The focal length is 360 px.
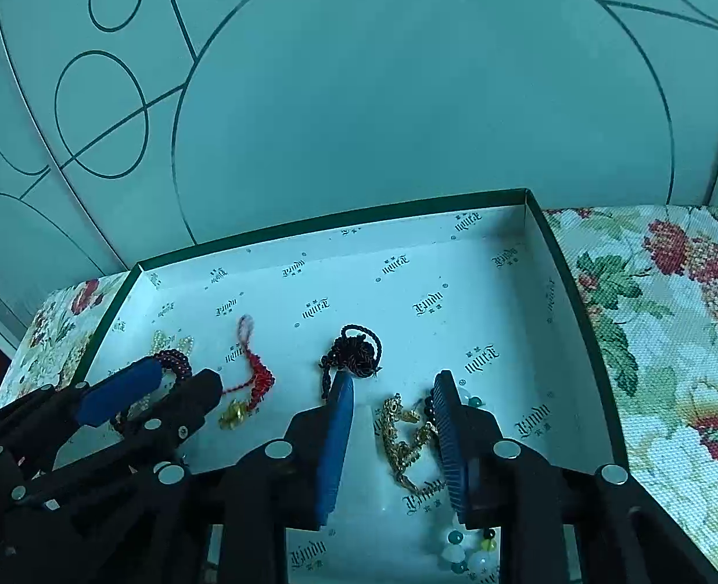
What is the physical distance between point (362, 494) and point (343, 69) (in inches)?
10.44

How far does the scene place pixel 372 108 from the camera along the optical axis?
0.245 meters

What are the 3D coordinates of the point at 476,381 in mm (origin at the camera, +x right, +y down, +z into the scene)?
(57, 44, 164)

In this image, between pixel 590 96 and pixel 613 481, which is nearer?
pixel 613 481

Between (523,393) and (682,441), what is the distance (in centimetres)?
9.0

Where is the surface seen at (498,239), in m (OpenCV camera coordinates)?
(0.092, -0.035, 0.222)

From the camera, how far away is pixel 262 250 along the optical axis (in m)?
0.261

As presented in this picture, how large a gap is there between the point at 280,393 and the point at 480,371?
4.26 inches

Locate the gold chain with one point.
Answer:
(406, 441)

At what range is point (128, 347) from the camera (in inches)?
10.31

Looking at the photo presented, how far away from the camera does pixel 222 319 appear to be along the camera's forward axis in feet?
0.817

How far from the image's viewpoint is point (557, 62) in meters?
0.189

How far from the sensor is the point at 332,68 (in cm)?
22.4

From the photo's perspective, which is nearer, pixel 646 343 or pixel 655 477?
pixel 655 477

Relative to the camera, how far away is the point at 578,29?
6.51 inches

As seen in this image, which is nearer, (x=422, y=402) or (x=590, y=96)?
(x=422, y=402)

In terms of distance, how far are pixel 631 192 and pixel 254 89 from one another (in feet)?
1.113

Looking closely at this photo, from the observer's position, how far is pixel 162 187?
0.322 metres
